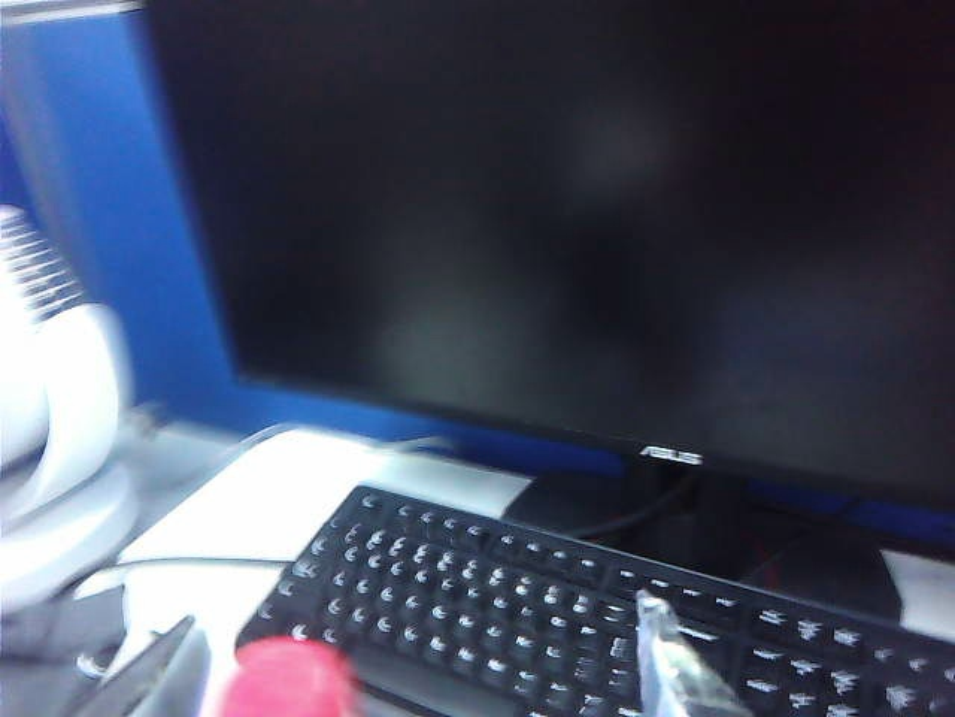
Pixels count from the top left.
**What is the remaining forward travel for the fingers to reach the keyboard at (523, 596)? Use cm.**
Roughly 21.0 cm

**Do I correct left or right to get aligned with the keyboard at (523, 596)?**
Right

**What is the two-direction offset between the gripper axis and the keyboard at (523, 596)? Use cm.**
Right 2.6 cm, down 25.3 cm

